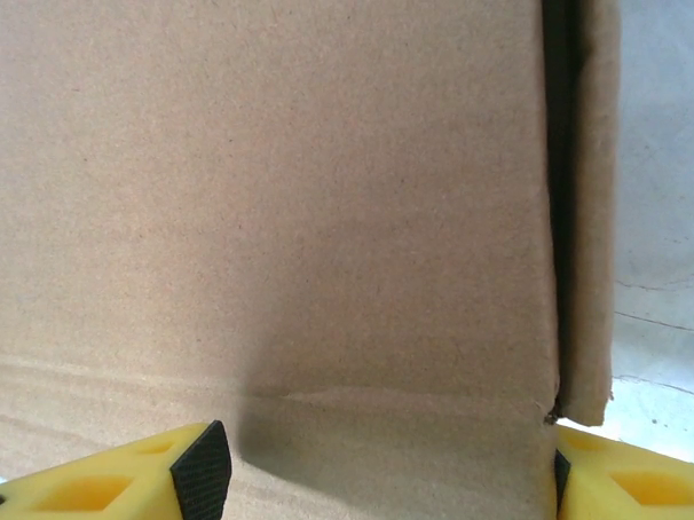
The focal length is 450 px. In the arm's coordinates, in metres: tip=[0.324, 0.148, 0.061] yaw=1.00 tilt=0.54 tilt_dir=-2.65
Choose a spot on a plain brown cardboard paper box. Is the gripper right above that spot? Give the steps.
Plain brown cardboard paper box: at (276, 222)
Going straight down, the gripper lands at: (368, 446)
Offset right in the picture ≈ -0.014 m
Offset up in the picture ≈ 0.046 m
Picture right, in the arm's axes = (cos(yaw), sin(yaw)) = (cos(1.00), sin(1.00)) = (0.540, 0.841)
Picture up, in the arm's axes = (-sin(yaw), cos(yaw)) = (-0.841, 0.540)
Move = offset right × picture right + offset up × picture up = -0.014 × (0.540, 0.841) + 0.046 × (-0.841, 0.540) = (-0.046, 0.013) m
Goal = tip + move = (0.324, 0.148) + (-0.046, 0.013) = (0.278, 0.161) m
Length of the move = √((-0.046)² + 0.013²) = 0.048 m
Lined up (within 0.02 m)? 0.048 ≥ 0.02, so no
